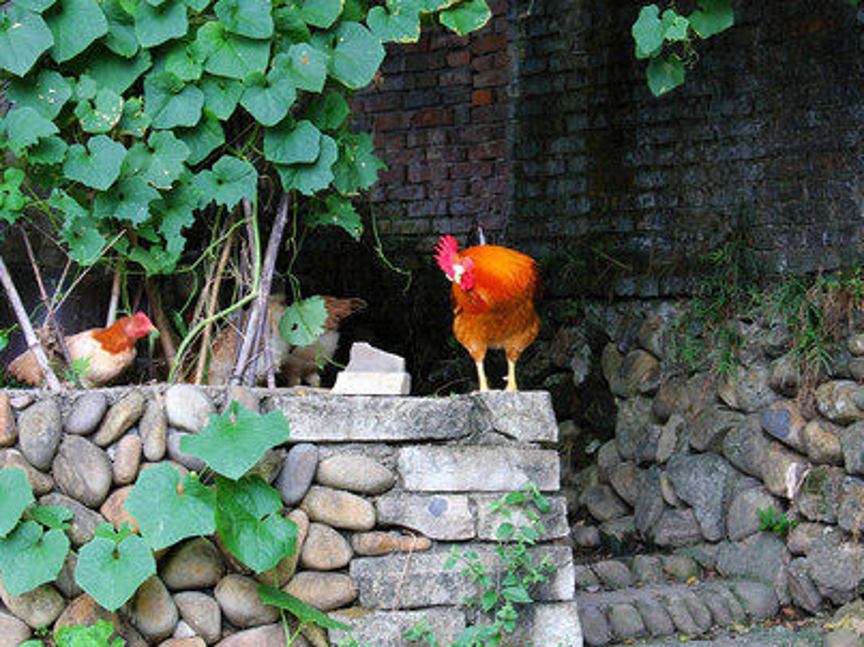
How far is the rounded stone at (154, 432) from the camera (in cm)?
320.9
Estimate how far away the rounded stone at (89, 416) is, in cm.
318.0
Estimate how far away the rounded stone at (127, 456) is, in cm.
318.8
